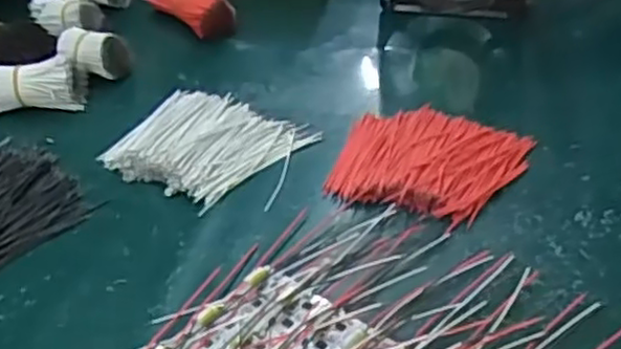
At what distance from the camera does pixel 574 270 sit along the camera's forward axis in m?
0.393

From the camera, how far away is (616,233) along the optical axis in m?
0.415

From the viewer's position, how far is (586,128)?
0.495 meters

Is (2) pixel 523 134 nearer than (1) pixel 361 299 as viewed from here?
No

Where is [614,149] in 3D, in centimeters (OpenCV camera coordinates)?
(19.2, -1.6, 47.4)

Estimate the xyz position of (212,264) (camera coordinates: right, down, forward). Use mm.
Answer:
(-54, 50, 405)

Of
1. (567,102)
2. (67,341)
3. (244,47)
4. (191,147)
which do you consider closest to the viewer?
(67,341)

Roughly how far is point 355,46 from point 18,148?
0.268m

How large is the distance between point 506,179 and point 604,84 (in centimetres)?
14.4

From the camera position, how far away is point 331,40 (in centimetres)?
59.6

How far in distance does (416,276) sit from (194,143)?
6.75 inches

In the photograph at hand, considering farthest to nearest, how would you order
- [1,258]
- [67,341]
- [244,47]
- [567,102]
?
[244,47] > [567,102] > [1,258] > [67,341]

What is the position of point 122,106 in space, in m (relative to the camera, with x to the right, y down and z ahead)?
(-0.139, -0.050, 0.541)

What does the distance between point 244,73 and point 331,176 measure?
14.3 centimetres

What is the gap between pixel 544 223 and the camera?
0.423m

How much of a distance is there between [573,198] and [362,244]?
13.0 centimetres

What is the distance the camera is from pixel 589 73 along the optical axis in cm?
54.7

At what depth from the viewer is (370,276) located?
0.387 metres

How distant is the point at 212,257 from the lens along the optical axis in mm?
408

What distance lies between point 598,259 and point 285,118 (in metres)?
0.220

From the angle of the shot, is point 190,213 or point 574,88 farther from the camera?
point 574,88

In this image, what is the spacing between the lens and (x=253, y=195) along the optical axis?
0.453 meters

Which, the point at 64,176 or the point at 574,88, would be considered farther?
the point at 574,88
